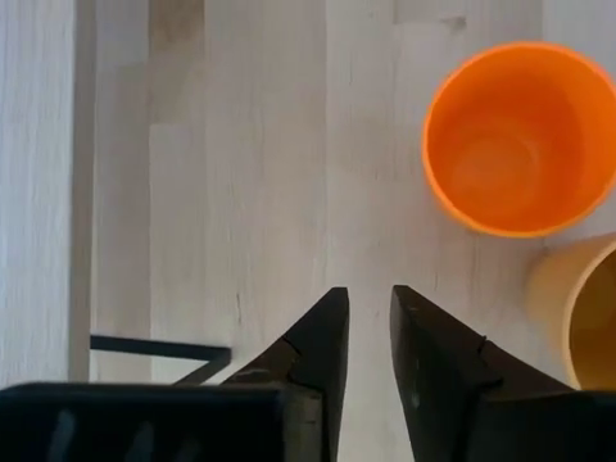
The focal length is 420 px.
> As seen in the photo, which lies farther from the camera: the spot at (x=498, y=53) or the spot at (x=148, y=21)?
the spot at (x=148, y=21)
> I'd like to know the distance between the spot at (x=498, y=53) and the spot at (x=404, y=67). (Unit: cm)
10.4 centimeters
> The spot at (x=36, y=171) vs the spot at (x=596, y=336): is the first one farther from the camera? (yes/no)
no
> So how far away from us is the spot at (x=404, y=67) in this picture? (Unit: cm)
27.3 centimeters
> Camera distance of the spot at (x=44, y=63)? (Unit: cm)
17.0 centimeters
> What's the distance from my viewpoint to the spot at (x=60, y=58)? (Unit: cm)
16.8 centimeters
